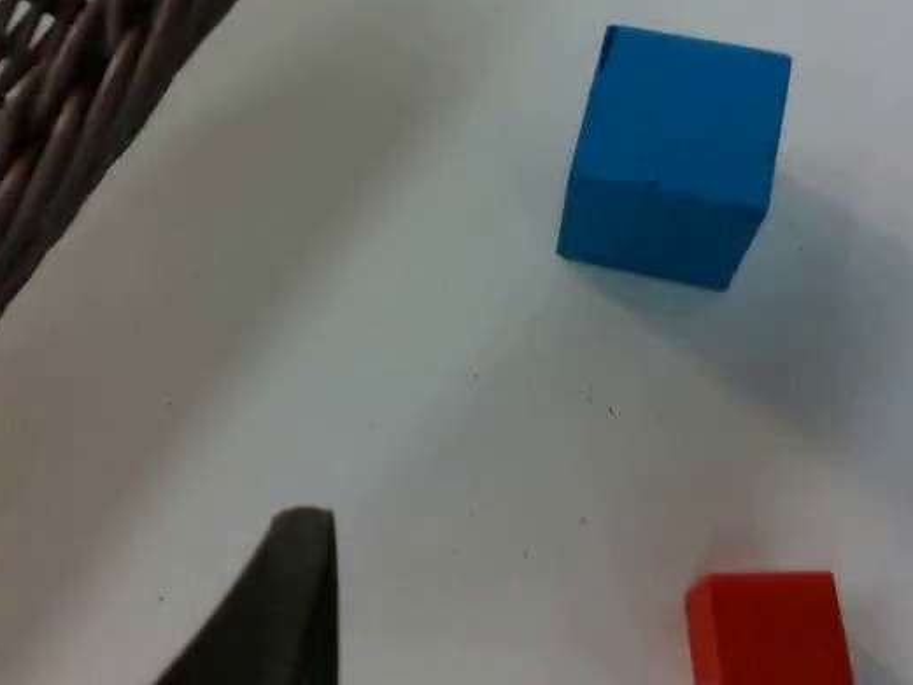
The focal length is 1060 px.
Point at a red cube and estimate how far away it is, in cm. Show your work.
Pixel: (761, 628)
Opposite edges: (689, 628), (843, 628)
Span in pixels = 843 - 689 = 154 px
True span ≈ 3.5 cm
Distance = focal length * true span / span in pixels = 1060 * 3.5 / 154 = 24.1 cm
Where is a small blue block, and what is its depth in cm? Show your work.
Pixel: (672, 176)
Opposite edges: (652, 275), (699, 41)
Span in pixels = sqrt((699 - 652)^2 + (275 - 41)^2) = 239 px
True span ≈ 6.6 cm
Distance = focal length * true span / span in pixels = 1060 * 6.6 / 239 = 29.3 cm
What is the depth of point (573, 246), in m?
0.311
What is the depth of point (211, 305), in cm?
32.1
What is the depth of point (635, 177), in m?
0.275
